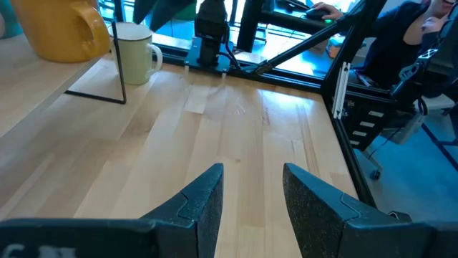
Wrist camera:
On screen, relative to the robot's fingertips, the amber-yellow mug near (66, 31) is higher.
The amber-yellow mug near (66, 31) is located 34.8 cm from the end effector's fingertips.
